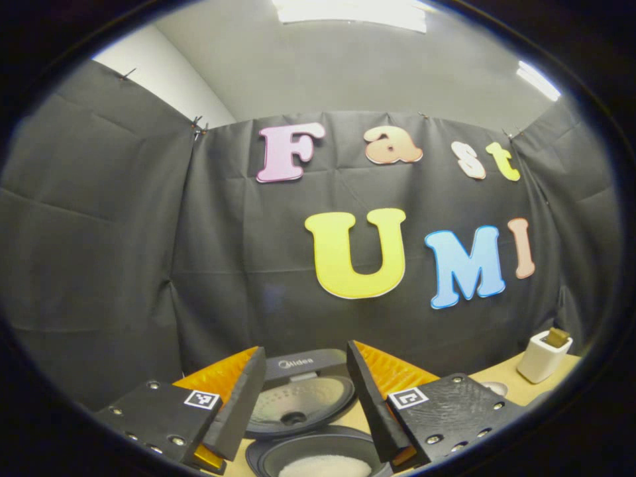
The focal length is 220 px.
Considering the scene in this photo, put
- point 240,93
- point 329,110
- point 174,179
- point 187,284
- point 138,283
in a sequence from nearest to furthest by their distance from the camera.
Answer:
point 138,283
point 187,284
point 174,179
point 240,93
point 329,110

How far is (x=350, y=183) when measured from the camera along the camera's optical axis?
780mm

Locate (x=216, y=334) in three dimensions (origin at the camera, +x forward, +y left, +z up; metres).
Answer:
(0.619, 0.357, -0.388)

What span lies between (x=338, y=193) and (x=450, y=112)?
2624mm

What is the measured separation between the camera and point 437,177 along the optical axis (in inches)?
29.81

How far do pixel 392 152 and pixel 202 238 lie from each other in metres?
0.873

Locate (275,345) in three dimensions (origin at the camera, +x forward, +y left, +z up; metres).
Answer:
(0.617, 0.137, -0.408)

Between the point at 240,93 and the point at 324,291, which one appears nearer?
the point at 324,291

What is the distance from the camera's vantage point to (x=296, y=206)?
29.93 inches

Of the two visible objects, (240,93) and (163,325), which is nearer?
(163,325)

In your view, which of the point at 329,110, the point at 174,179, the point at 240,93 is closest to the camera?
the point at 174,179

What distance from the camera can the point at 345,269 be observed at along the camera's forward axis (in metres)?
0.670

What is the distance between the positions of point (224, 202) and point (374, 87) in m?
2.317

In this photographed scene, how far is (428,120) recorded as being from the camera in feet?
2.875

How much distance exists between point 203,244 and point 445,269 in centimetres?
89.5

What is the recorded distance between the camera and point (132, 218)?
1.707 feet

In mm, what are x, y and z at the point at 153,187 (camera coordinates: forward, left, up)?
(623, 641, 230)

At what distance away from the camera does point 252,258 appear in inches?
27.70

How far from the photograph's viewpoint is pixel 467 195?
2.390ft

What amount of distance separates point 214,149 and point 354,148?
0.672 meters

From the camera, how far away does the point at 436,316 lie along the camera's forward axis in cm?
61.8

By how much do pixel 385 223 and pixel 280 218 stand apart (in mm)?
370

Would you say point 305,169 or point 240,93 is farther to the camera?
point 240,93
